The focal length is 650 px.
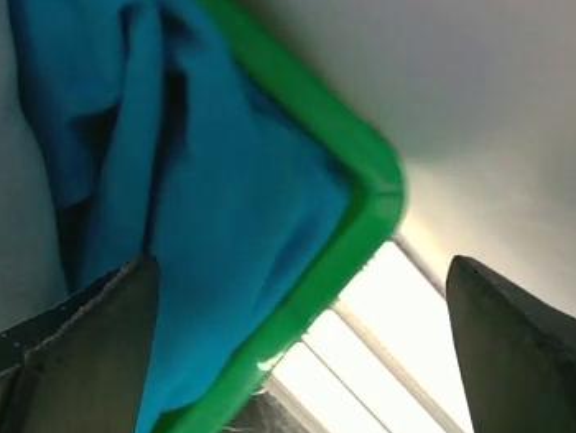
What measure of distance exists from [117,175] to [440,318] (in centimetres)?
14.2

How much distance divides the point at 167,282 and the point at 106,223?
20 mm

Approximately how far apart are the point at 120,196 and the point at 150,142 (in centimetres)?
1.5

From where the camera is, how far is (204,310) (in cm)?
15.6

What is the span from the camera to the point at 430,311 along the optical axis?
24.2 cm

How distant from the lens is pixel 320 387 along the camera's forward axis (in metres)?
0.242

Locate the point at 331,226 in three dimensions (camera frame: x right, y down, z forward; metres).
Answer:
(0.012, 0.003, 0.174)

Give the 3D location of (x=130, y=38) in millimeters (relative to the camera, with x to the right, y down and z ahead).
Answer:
(-34, -39, 141)

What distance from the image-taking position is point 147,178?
0.149m

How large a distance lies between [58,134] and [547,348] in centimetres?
11.2

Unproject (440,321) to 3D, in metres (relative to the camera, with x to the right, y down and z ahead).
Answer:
(0.057, 0.040, 0.243)

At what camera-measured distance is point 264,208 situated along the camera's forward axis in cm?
15.3

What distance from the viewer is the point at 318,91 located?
6.50 inches

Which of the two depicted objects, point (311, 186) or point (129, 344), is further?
point (311, 186)

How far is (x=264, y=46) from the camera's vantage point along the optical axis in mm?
163

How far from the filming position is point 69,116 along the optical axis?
0.482ft

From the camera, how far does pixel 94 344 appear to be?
0.107m

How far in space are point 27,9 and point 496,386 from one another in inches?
4.80

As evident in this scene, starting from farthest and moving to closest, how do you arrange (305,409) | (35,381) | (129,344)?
(305,409)
(129,344)
(35,381)

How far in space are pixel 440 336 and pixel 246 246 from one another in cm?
11.9

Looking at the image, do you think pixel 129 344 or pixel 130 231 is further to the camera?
pixel 130 231

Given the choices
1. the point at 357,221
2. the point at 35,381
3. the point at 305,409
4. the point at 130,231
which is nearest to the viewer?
the point at 35,381

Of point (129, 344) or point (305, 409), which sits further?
point (305, 409)
